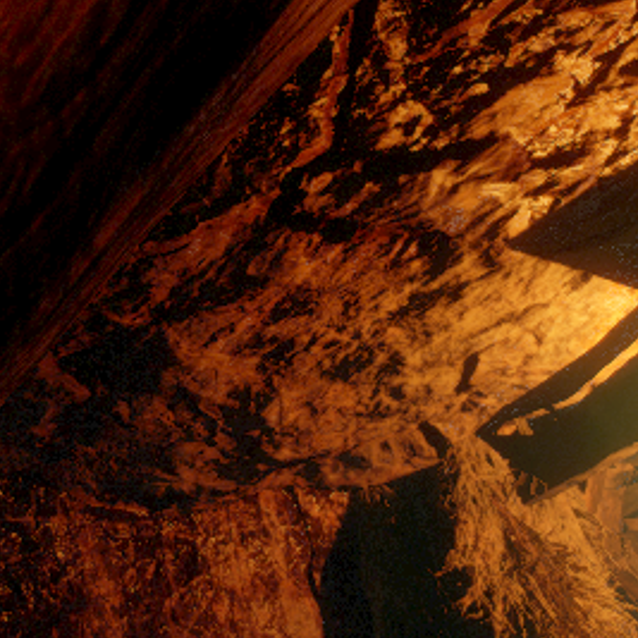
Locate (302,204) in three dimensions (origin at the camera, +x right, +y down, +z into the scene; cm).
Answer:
(-5, -30, 197)

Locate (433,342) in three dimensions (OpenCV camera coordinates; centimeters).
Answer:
(47, 8, 340)

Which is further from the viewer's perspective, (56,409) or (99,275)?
(56,409)

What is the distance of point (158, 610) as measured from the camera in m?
3.58

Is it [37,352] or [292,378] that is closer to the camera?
[37,352]

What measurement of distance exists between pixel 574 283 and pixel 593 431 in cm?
112

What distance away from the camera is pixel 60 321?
914 millimetres

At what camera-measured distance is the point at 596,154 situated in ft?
7.64

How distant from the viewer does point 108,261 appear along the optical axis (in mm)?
831

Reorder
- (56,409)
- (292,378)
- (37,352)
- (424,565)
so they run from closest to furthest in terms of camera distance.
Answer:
(37,352) → (56,409) → (292,378) → (424,565)

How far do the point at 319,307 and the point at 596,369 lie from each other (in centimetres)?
222

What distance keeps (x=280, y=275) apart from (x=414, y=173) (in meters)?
0.52

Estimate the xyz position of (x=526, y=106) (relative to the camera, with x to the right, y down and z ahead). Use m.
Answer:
(0.52, -0.55, 1.96)

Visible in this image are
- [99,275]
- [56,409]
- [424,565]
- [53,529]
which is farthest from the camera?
[424,565]

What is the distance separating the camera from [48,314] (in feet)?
2.75

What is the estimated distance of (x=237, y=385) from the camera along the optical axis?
2988mm

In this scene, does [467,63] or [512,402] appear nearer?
[467,63]

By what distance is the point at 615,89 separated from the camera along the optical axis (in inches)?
80.7

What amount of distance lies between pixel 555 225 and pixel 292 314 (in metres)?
0.96

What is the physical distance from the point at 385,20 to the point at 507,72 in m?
0.44

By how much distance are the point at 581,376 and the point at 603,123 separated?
2.33m

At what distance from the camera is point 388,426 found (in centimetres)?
391

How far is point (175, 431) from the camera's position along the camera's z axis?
3171mm
